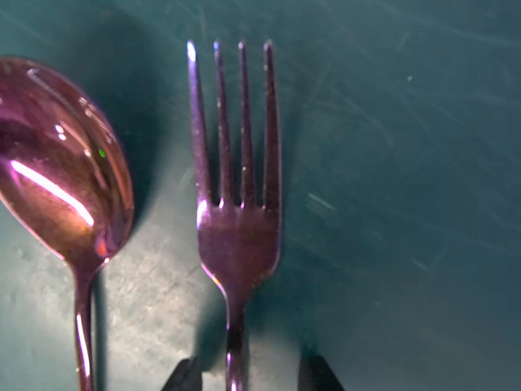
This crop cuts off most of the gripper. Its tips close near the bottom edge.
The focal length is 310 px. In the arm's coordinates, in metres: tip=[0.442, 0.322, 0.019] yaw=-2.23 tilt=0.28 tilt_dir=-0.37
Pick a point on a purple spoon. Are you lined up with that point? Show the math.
Purple spoon: pixel (48, 155)
Going straight down, the gripper lands at: (244, 384)
Offset right in the picture ~ -0.046 m
Offset up in the picture ~ 0.066 m
Picture right, in the arm's axes = (cos(yaw), sin(yaw)) = (cos(-2.23), sin(-2.23)) = (-0.612, -0.790)
Picture up, in the arm's axes = (-sin(yaw), cos(yaw)) = (0.790, -0.612)
Move = offset right * picture right + offset up * picture up = -0.046 * (-0.612, -0.790) + 0.066 * (0.790, -0.612) = (0.080, -0.004) m
Goal = tip + move = (0.442, 0.322) + (0.080, -0.004) = (0.522, 0.318) m
Distance to move = sqrt(0.080**2 + (-0.004)**2) = 0.080 m
Lined up (within 0.02 m)? 0.080 >= 0.02, so no
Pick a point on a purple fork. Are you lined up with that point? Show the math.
Purple fork: pixel (237, 231)
Going straight down, the gripper lands at: (244, 384)
Offset right in the picture ~ -0.003 m
Offset up in the picture ~ 0.047 m
Picture right, in the arm's axes = (cos(yaw), sin(yaw)) = (cos(-2.23), sin(-2.23)) = (-0.612, -0.790)
Picture up, in the arm's axes = (-sin(yaw), cos(yaw)) = (0.790, -0.612)
Move = offset right * picture right + offset up * picture up = -0.003 * (-0.612, -0.790) + 0.047 * (0.790, -0.612) = (0.039, -0.026) m
Goal = tip + move = (0.442, 0.322) + (0.039, -0.026) = (0.481, 0.296) m
Distance to move = sqrt(0.039**2 + (-0.026)**2) = 0.047 m
Lined up (within 0.02 m)? 0.047 >= 0.02, so no
